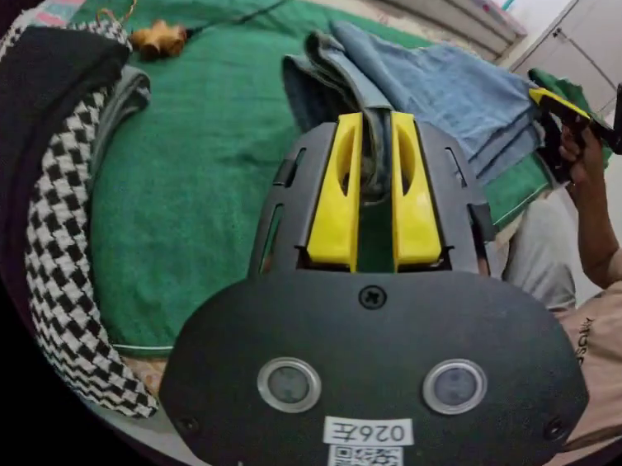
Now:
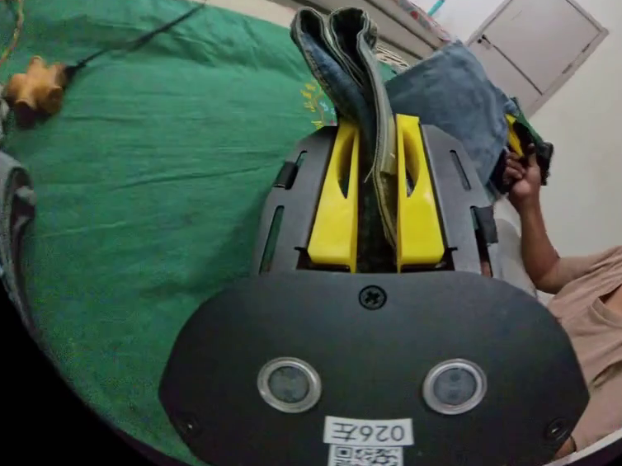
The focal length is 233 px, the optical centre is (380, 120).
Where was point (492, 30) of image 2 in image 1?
[567, 24]
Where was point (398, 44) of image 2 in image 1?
[471, 37]
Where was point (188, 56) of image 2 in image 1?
[281, 31]
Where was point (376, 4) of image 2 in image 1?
out of view
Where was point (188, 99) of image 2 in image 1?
[281, 56]
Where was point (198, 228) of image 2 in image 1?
[277, 126]
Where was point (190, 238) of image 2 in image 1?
[270, 130]
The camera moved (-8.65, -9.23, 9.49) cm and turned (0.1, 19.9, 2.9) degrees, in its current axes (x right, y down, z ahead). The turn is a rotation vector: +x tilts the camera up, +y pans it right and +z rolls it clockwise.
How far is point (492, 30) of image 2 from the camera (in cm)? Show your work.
In image 1: (567, 24)
Lens distortion: too large to triangulate
Depth ≈ 251.9 cm
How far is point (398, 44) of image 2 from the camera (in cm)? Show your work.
In image 1: (471, 37)
Lens distortion: too large to triangulate
Depth ≈ 229.2 cm
